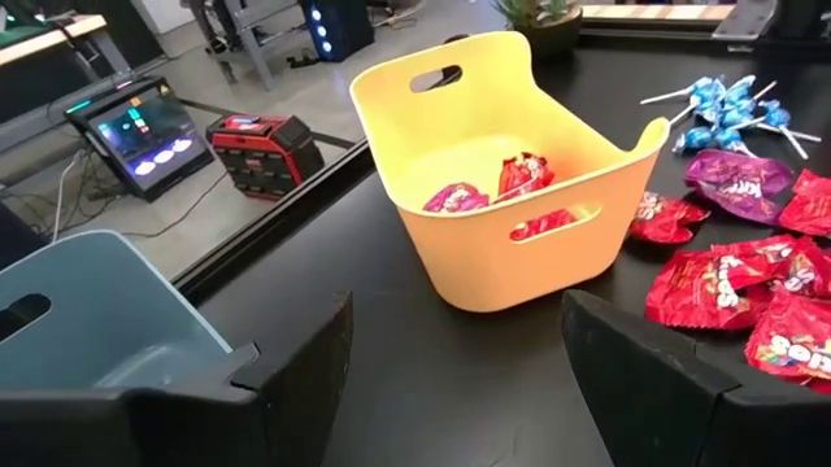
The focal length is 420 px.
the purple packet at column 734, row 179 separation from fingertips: 35.3 centimetres
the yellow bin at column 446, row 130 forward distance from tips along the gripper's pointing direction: 40.0 centimetres
